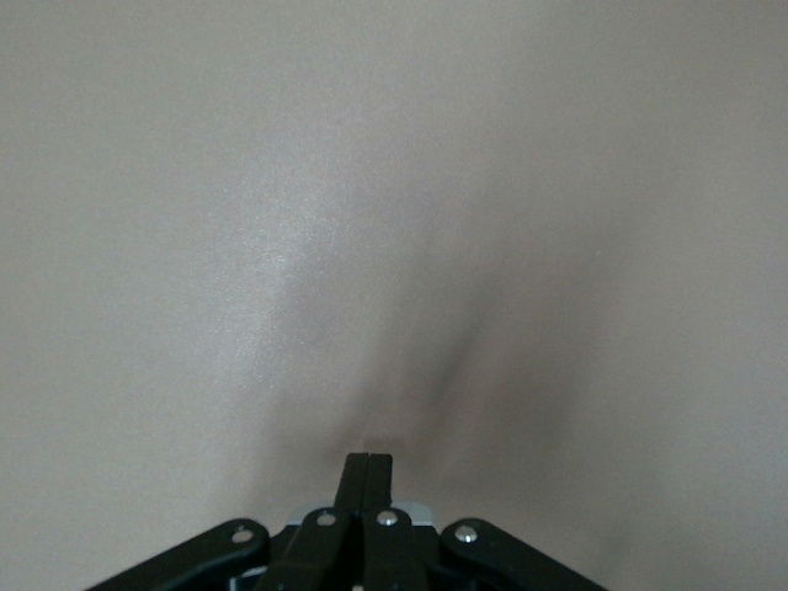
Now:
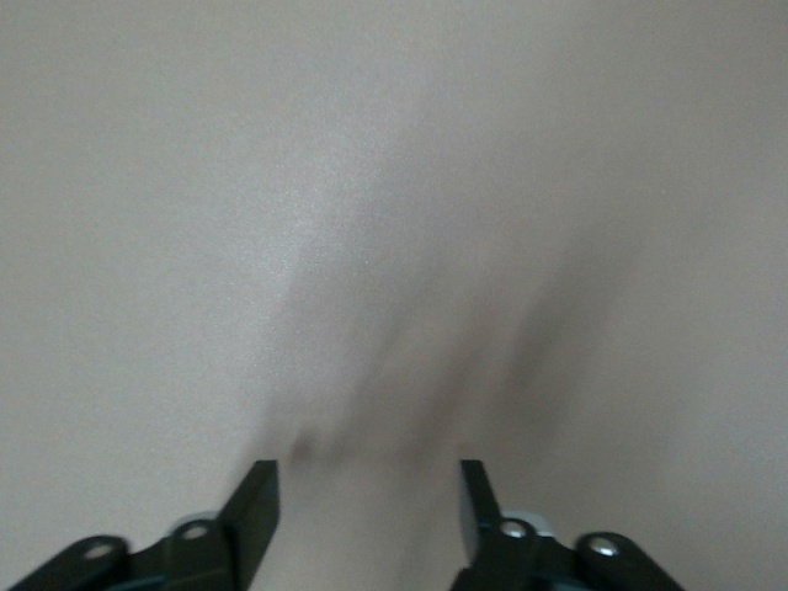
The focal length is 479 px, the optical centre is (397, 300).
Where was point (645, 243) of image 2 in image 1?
[584, 307]
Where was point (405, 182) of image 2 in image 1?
[337, 262]
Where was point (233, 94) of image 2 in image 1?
[157, 182]
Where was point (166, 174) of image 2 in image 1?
[93, 267]
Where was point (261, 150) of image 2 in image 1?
[189, 238]
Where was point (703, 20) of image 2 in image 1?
[627, 82]
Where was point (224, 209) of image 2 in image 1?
[154, 300]
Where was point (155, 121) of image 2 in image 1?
[79, 214]
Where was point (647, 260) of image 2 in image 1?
[586, 324]
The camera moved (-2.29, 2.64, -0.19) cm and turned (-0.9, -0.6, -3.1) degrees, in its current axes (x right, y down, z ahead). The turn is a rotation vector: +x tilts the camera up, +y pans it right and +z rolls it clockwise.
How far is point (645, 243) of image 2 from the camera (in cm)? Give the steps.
In image 1: (584, 307)
Lens distortion: small
With the camera's turn undone = (584, 307) rotated by (0.9, 0.6, 3.1) degrees = (589, 310)
Parallax in y = 310 - 243 = 67 px
Pixels from centre = 310 - 300 = 10 px
Depth = (focal length * move down - pixels from centre * move ahead) / parallax = (479 * 2.64 - 10 * (-0.19)) / 67 = (1264.56 - (-1.9)) / 67 = 1266.46 / 67 = 18.9 cm
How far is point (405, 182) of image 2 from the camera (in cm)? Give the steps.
In image 1: (337, 262)
Lens distortion: small
With the camera's turn undone = (337, 262) rotated by (0.9, 0.6, 3.1) degrees = (344, 251)
Parallax in y = 251 - 182 = 69 px
Pixels from centre = 251 - 300 = -49 px
Depth = (focal length * move down - pixels from centre * move ahead) / parallax = (479 * 2.64 - (-49) * (-0.19)) / 69 = (1264.56 - 9.31) / 69 = 1255.25 / 69 = 18.2 cm
